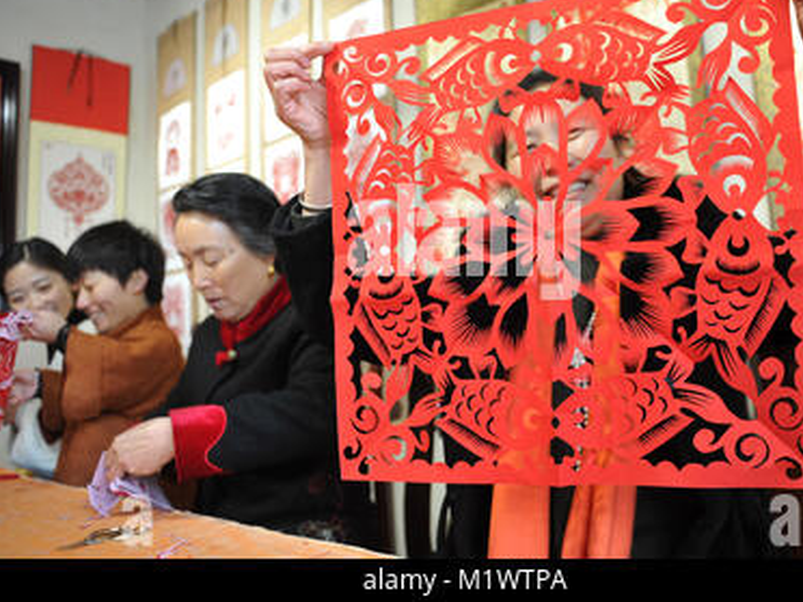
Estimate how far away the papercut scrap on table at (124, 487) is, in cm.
91.1
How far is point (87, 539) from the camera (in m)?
0.80
